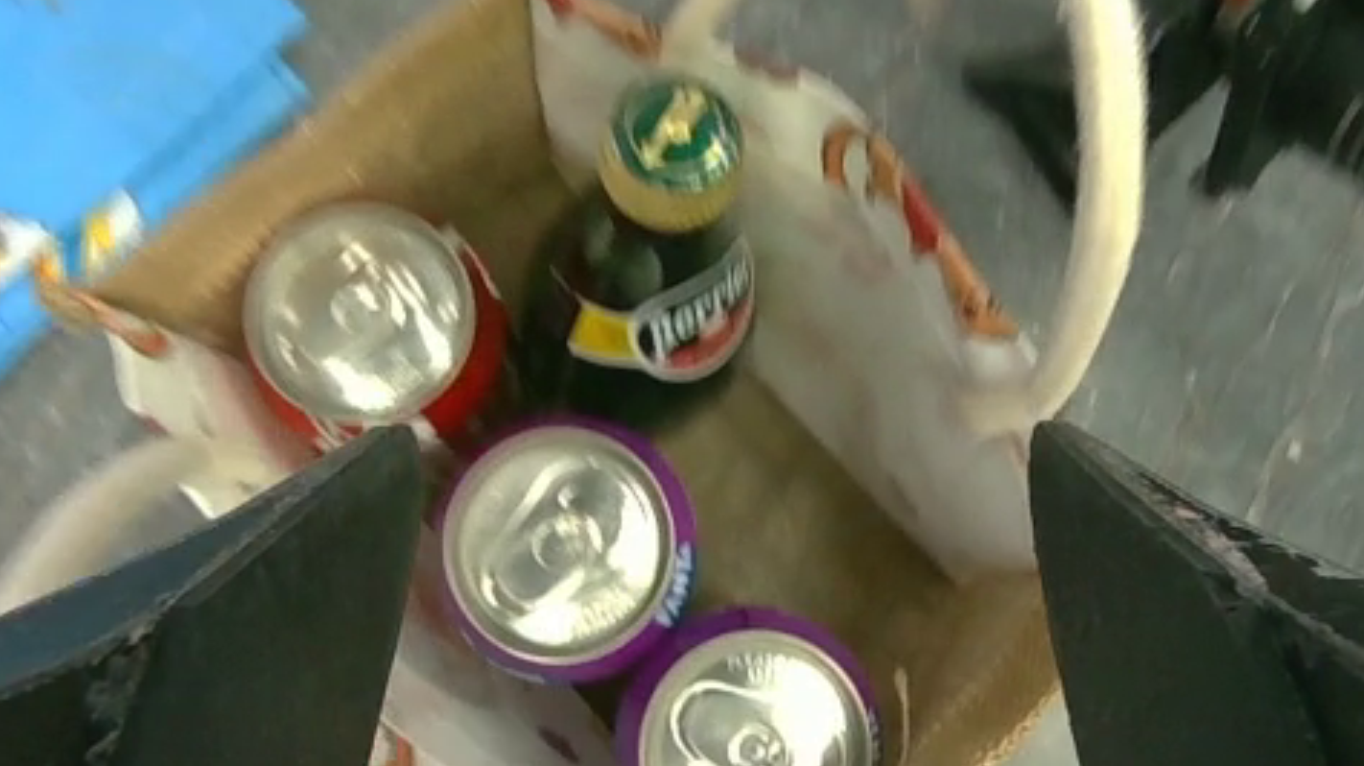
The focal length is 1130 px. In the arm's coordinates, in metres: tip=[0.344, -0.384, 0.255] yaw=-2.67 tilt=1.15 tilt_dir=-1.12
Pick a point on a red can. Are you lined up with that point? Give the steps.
Red can: pixel (378, 321)
Going straight down, the gripper lands at: (692, 520)
Offset right in the image ≈ -0.077 m
Offset up in the image ≈ 0.046 m
Image right, in the arm's axes = (cos(yaw), sin(yaw)) = (cos(-2.67), sin(-2.67)) = (-0.891, -0.454)
Image up, in the arm's axes = (-sin(yaw), cos(yaw)) = (0.454, -0.891)
Move = offset right × image right + offset up × image up = -0.077 × (-0.891, -0.454) + 0.046 × (0.454, -0.891) = (0.089, -0.006) m
Target = tip + move = (0.344, -0.384) + (0.089, -0.006) = (0.433, -0.390) m
Length of the move = √(0.089² + (-0.006)²) = 0.089 m
Lined up (within 0.02 m)? 0.089 ≥ 0.02, so no
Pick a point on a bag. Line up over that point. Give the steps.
Bag: pixel (856, 473)
Going straight down, the gripper lands at: (692, 520)
Offset right in the image ≈ 0.057 m
Offset up in the image ≈ 0.022 m
Image right, in the arm's axes = (cos(yaw), sin(yaw)) = (cos(-2.67), sin(-2.67)) = (-0.891, -0.454)
Image up, in the arm's axes = (-sin(yaw), cos(yaw)) = (0.454, -0.891)
Move = offset right × image right + offset up × image up = 0.057 × (-0.891, -0.454) + 0.022 × (0.454, -0.891) = (-0.041, -0.045) m
Target = tip + move = (0.344, -0.384) + (-0.041, -0.045) = (0.303, -0.429) m
Length of the move = √((-0.041)² + (-0.045)²) = 0.061 m
Lined up to begin with (within 0.02 m)? 0.061 ≥ 0.02, so no
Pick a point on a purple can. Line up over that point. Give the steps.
Purple can: pixel (568, 516)
Going straight down, the gripper lands at: (692, 520)
Offset right in the image ≈ -0.029 m
Offset up in the image ≈ 0.000 m
Image right, in the arm's axes = (cos(yaw), sin(yaw)) = (cos(-2.67), sin(-2.67)) = (-0.891, -0.454)
Image up, in the arm's axes = (-sin(yaw), cos(yaw)) = (0.454, -0.891)
Move = offset right × image right + offset up × image up = -0.029 × (-0.891, -0.454) + 0.000 × (0.454, -0.891) = (0.026, 0.013) m
Target = tip + move = (0.344, -0.384) + (0.026, 0.013) = (0.370, -0.371) m
Length of the move = √(0.026² + 0.013²) = 0.029 m
Lined up to begin with (within 0.02 m)? 0.029 ≥ 0.02, so no
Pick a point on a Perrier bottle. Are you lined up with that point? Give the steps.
Perrier bottle: pixel (640, 286)
Going straight down, the gripper lands at: (692, 520)
Offset right in the image ≈ -0.013 m
Offset up in the image ≈ 0.050 m
Image right, in the arm's axes = (cos(yaw), sin(yaw)) = (cos(-2.67), sin(-2.67)) = (-0.891, -0.454)
Image up, in the arm's axes = (-sin(yaw), cos(yaw)) = (0.454, -0.891)
Move = offset right × image right + offset up × image up = -0.013 × (-0.891, -0.454) + 0.050 × (0.454, -0.891) = (0.034, -0.039) m
Target = tip + move = (0.344, -0.384) + (0.034, -0.039) = (0.378, -0.423) m
Length of the move = √(0.034² + (-0.039)²) = 0.052 m
Lined up (within 0.02 m)? 0.052 ≥ 0.02, so no
